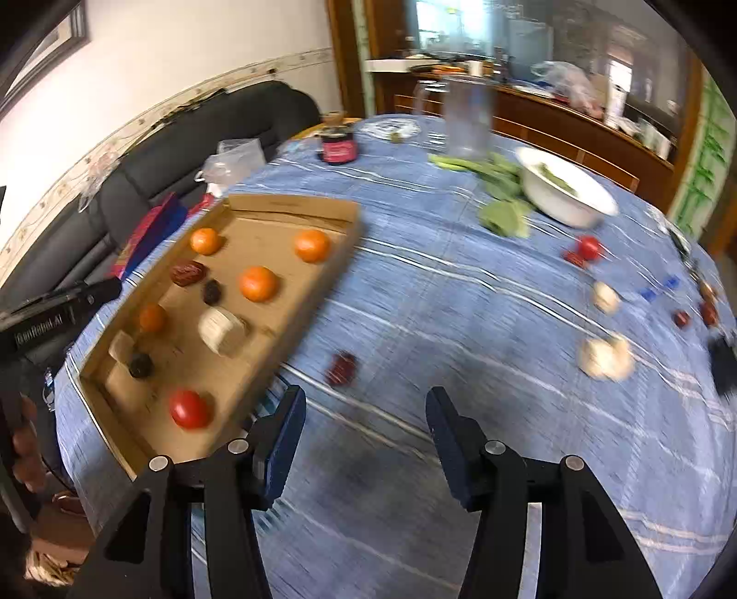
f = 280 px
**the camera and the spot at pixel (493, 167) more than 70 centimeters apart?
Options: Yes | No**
No

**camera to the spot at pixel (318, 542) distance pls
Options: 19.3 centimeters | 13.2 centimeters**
13.2 centimeters

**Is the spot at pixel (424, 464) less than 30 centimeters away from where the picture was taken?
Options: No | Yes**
Yes

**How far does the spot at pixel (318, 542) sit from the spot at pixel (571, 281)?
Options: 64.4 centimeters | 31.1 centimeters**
31.1 centimeters

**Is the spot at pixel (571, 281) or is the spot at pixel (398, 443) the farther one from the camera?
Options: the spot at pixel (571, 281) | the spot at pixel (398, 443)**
the spot at pixel (571, 281)

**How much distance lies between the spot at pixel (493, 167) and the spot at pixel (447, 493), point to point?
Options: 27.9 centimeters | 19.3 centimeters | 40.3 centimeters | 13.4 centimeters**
40.3 centimeters

